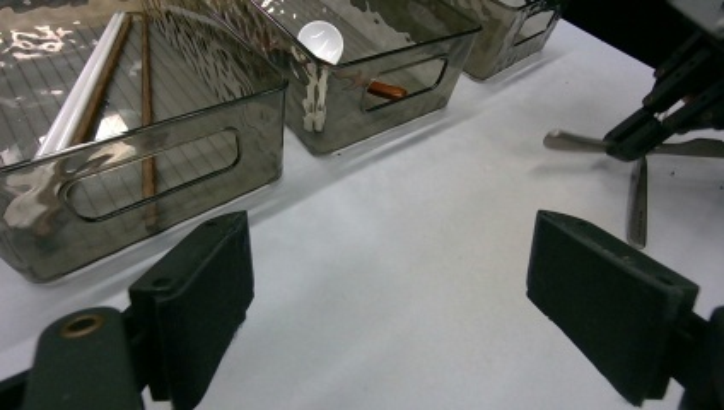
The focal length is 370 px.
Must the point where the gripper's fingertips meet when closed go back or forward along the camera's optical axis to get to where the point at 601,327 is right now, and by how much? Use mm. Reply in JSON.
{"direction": "back", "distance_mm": 40}

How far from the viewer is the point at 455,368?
201mm

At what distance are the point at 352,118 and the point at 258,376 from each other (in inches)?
6.89

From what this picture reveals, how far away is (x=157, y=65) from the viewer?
0.312m

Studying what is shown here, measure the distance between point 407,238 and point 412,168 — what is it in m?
0.067

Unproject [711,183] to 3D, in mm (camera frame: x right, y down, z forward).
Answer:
(330, -21, 348)

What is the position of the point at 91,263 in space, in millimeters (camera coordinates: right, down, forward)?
(-145, 31, 197)

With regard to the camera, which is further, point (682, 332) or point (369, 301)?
point (369, 301)

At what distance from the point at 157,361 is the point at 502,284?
21.7 cm

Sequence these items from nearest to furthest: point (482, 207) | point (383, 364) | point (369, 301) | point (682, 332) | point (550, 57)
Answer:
point (682, 332) → point (383, 364) → point (369, 301) → point (482, 207) → point (550, 57)

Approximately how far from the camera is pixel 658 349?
0.063 m

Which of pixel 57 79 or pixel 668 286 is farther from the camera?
pixel 57 79

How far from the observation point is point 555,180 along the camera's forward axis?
0.312 m

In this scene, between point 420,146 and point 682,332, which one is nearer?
point 682,332

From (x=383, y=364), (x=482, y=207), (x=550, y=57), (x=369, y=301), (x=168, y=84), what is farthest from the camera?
(x=550, y=57)

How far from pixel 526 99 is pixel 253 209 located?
303 millimetres

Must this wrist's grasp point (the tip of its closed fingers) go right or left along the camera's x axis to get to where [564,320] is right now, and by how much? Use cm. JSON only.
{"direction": "right", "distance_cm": 3.6}

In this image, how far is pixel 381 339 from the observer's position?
20.3 cm

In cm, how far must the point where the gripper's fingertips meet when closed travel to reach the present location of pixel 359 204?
14.7

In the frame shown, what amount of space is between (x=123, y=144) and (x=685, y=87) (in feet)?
1.233

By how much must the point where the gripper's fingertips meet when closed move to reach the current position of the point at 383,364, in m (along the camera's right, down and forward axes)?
(0.002, 0.077, 0.082)

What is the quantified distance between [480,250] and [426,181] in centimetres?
6.6

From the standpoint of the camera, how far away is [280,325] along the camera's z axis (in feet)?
0.650

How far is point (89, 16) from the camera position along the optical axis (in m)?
0.334

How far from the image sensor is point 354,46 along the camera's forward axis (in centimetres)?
38.7

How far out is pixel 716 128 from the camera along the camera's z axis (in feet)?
0.858

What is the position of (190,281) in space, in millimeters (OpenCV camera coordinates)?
(-31, 14, 67)
